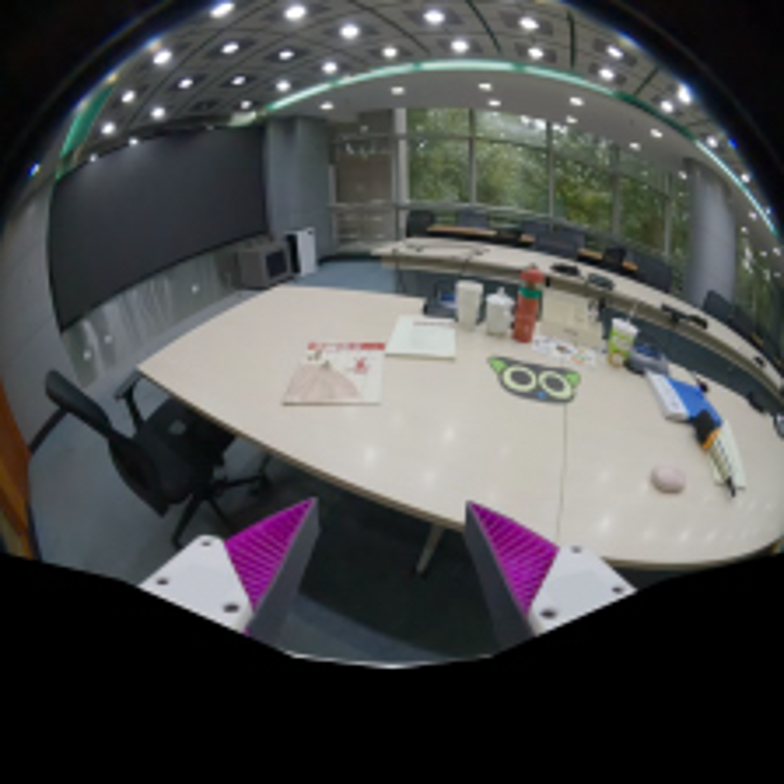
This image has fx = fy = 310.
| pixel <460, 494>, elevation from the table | 0.0 centimeters |
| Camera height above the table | 39.1 centimeters |
